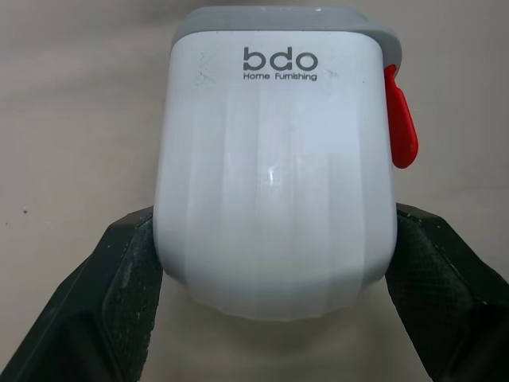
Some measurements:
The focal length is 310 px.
How much jaw opening does the case at [274, 176] require (mm)? No need to be exact. Answer in JSON.
=> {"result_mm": 58}
What is the depth value of the red latch at [400, 119] (mm)? No need to be exact. Answer in JSON.
=> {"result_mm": 92}
Report the point-to-point distance between the red latch at [400, 119] and the case at [274, 176]. Use mm. No need to be exact. Answer in JSON.
=> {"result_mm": 46}
